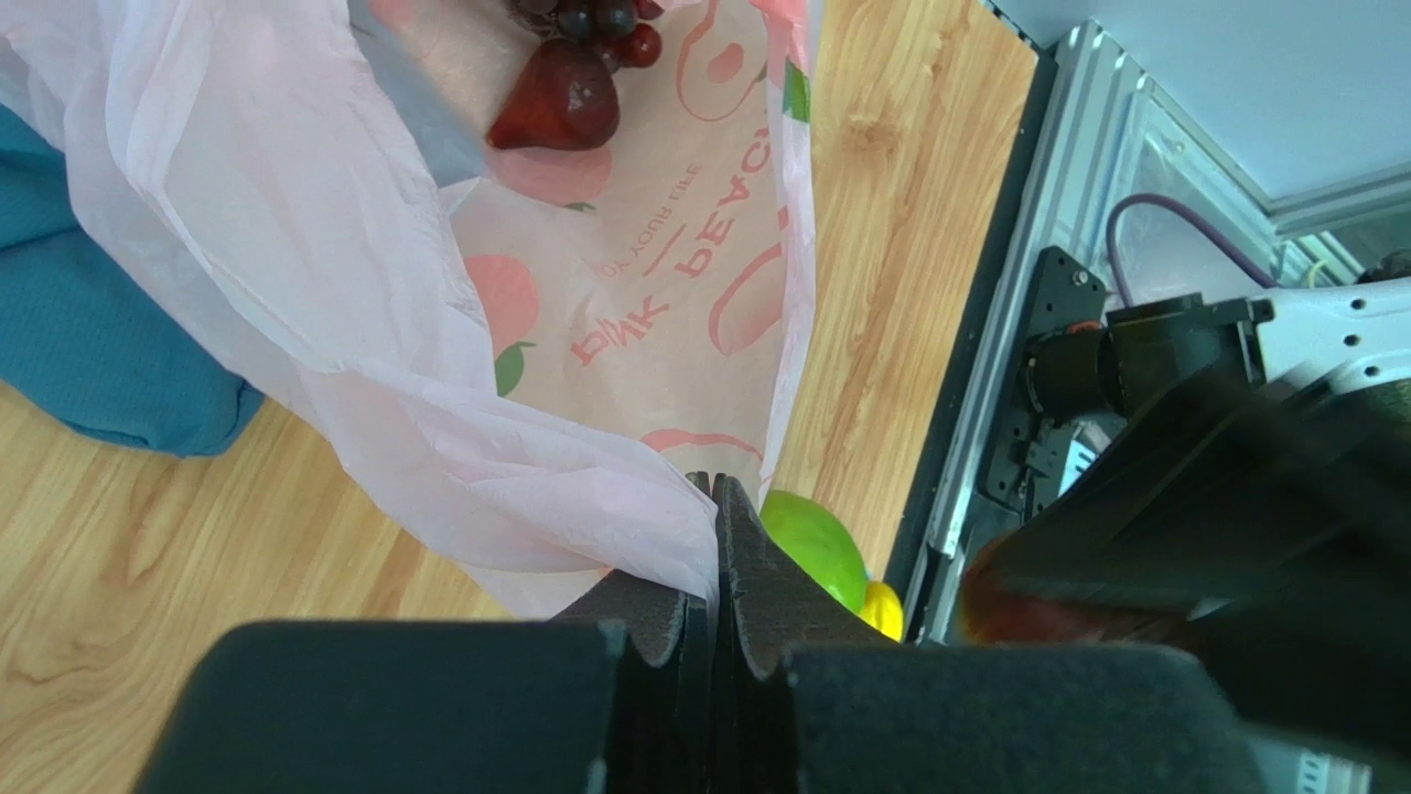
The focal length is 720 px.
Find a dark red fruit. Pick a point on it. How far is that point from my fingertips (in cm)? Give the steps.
Where the fingertips would meet: pixel (711, 495), depth ≈ 14.9 cm
Dark red fruit: pixel (560, 114), depth ≈ 34.0 cm
Ahead = object depth − fingertip depth = 34.0 − 14.9 = 19.1 cm
Right of the fingertips ≈ -7.3 cm
Down from the fingertips ≈ -15.7 cm
Total distance = √(ahead² + right² + down²) = √(19.1² + (-7.3)² + (-15.7)²) = 25.8 cm
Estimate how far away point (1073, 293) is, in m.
0.536
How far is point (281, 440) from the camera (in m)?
0.309
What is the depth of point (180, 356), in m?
0.266
